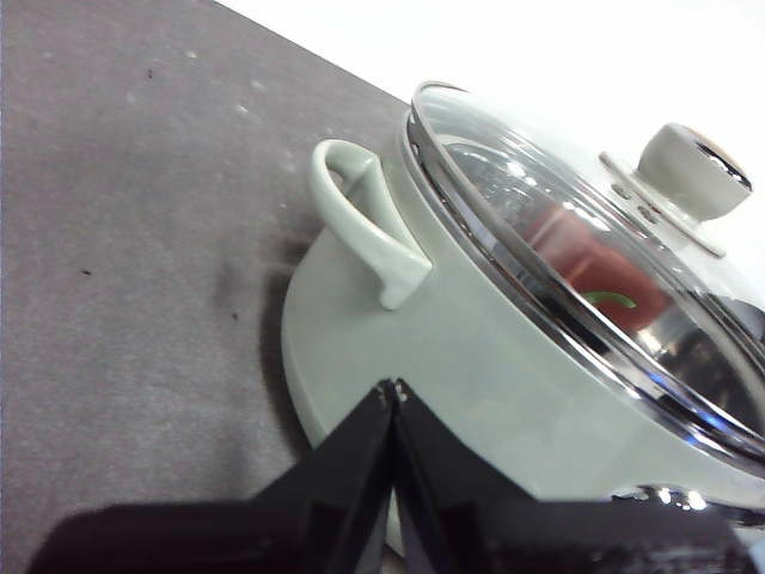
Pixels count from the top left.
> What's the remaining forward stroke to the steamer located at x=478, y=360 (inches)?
2.0 in forward.
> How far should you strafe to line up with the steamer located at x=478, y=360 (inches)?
1.2 in to the right to line up with the steamer located at x=478, y=360.
